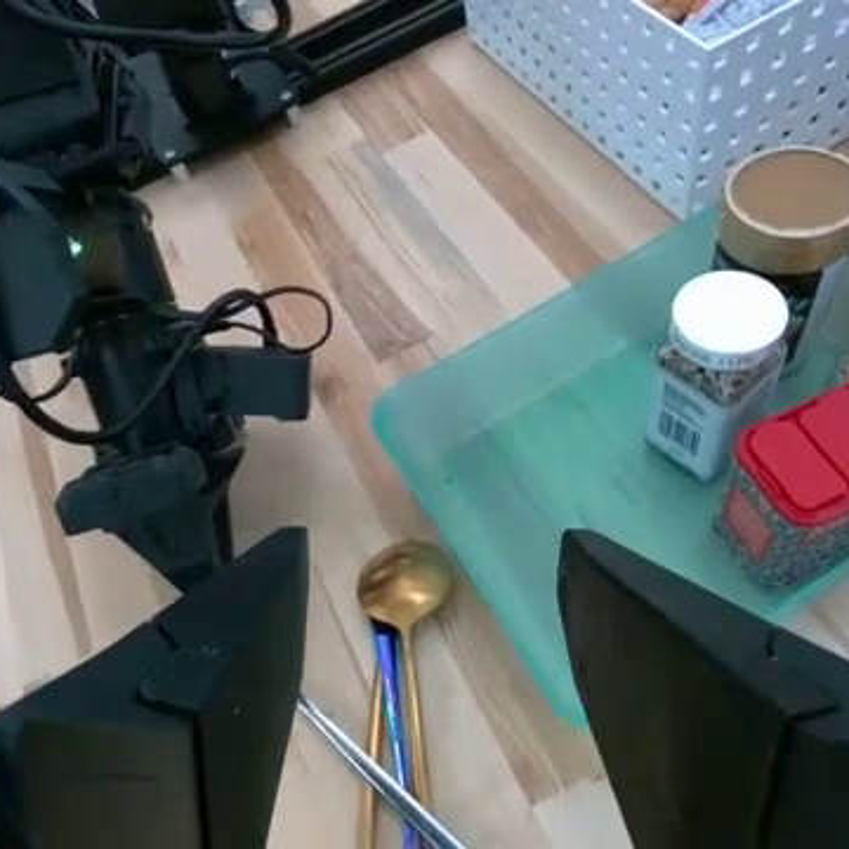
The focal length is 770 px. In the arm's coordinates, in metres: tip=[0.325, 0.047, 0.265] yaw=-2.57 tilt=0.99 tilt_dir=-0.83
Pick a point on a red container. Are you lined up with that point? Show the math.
Red container: at (838, 458)
Where the gripper would land if it went straight down: (552, 829)
Gap right in the image ≈ 0.132 m
Gap up in the image ≈ 0.116 m
Image right, in the arm's axes = (cos(yaw), sin(yaw)) = (cos(-2.57), sin(-2.57)) = (-0.841, -0.541)
Image up, in the arm's axes = (-sin(yaw), cos(yaw)) = (0.541, -0.841)
Move = gap right × image right + gap up × image up = 0.132 × (-0.841, -0.541) + 0.116 × (0.541, -0.841) = (-0.048, -0.169) m
Goal = tip + move = (0.325, 0.047) + (-0.048, -0.169) = (0.277, -0.122) m
Distance to move = √((-0.048)² + (-0.169)²) = 0.176 m
Lined up (within 0.02 m)? 0.176 ≥ 0.02, so no
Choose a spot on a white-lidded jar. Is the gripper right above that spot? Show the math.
White-lidded jar: at (722, 354)
Where the gripper would land if it went straight down: (552, 829)
Gap right in the image ≈ 0.095 m
Gap up in the image ≈ 0.157 m
Image right, in the arm's axes = (cos(yaw), sin(yaw)) = (cos(-2.57), sin(-2.57)) = (-0.841, -0.541)
Image up, in the arm's axes = (-sin(yaw), cos(yaw)) = (0.541, -0.841)
Move = gap right × image right + gap up × image up = 0.095 × (-0.841, -0.541) + 0.157 × (0.541, -0.841) = (0.005, -0.183) m
Goal = tip + move = (0.325, 0.047) + (0.005, -0.183) = (0.330, -0.136) m
Distance to move = √(0.005² + (-0.183)²) = 0.183 m
Lined up (within 0.02 m)? 0.183 ≥ 0.02, so no
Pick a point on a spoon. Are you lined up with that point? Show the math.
Spoon: at (406, 574)
Where the gripper would land if it went straight down: (552, 829)
Gap right in the image ≈ -0.059 m
Gap up in the image ≈ 0.120 m
Image right, in the arm's axes = (cos(yaw), sin(yaw)) = (cos(-2.57), sin(-2.57)) = (-0.841, -0.541)
Image up, in the arm's axes = (-sin(yaw), cos(yaw)) = (0.541, -0.841)
Move = gap right × image right + gap up × image up = -0.059 × (-0.841, -0.541) + 0.120 × (0.541, -0.841) = (0.115, -0.069) m
Goal = tip + move = (0.325, 0.047) + (0.115, -0.069) = (0.440, -0.022) m
Distance to move = √(0.115² + (-0.069)²) = 0.134 m
Lined up (within 0.02 m)? 0.134 ≥ 0.02, so no
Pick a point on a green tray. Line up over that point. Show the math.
Green tray: at (512, 428)
Where the gripper would land if it went straight down: (552, 829)
Gap right in the image ≈ 0.004 m
Gap up in the image ≈ 0.206 m
Image right, in the arm's axes = (cos(yaw), sin(yaw)) = (cos(-2.57), sin(-2.57)) = (-0.841, -0.541)
Image up, in the arm's axes = (-sin(yaw), cos(yaw)) = (0.541, -0.841)
Move = gap right × image right + gap up × image up = 0.004 × (-0.841, -0.541) + 0.206 × (0.541, -0.841) = (0.108, -0.175) m
Goal = tip + move = (0.325, 0.047) + (0.108, -0.175) = (0.433, -0.128) m
Distance to move = √(0.108² + (-0.175)²) = 0.206 m
Lined up to begin with (within 0.02 m)? 0.206 ≥ 0.02, so no
